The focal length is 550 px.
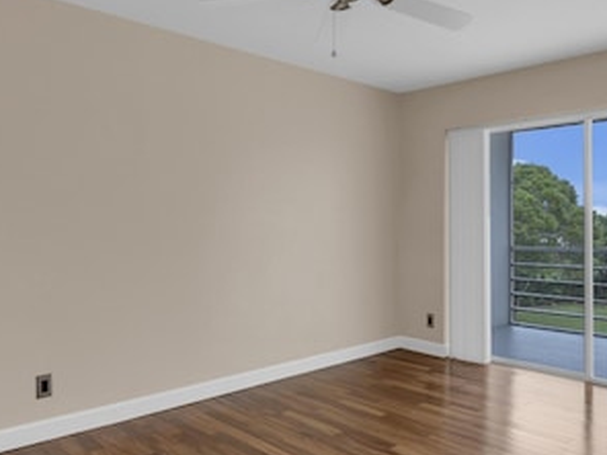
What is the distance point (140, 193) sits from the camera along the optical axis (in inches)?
141

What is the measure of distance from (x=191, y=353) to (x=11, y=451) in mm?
1083

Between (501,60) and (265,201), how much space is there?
2059mm

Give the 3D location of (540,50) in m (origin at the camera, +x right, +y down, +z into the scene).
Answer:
(1.68, -1.25, 3.65)

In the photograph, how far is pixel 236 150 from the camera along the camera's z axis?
159 inches

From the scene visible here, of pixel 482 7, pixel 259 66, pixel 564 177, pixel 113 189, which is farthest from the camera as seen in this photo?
pixel 564 177

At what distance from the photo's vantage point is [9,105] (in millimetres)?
3129

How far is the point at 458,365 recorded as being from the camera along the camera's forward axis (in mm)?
4480

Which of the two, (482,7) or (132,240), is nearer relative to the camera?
(482,7)

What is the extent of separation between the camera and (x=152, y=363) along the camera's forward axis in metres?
3.64

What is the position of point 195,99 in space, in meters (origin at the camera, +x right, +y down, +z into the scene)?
(-0.69, -0.86, 3.80)

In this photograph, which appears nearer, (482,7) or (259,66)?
(482,7)

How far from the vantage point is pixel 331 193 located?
4623 millimetres

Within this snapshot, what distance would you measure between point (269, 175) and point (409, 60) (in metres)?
1.36

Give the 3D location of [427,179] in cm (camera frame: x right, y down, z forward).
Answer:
(116, -44, 491)

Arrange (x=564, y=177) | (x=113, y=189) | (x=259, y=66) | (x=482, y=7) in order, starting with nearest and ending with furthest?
(x=482, y=7)
(x=113, y=189)
(x=259, y=66)
(x=564, y=177)

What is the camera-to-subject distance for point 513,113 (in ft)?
13.8

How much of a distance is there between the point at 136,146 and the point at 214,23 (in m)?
0.90

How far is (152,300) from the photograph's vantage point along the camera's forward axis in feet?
11.9

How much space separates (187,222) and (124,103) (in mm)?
834

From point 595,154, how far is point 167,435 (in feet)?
11.5

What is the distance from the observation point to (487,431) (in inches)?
120
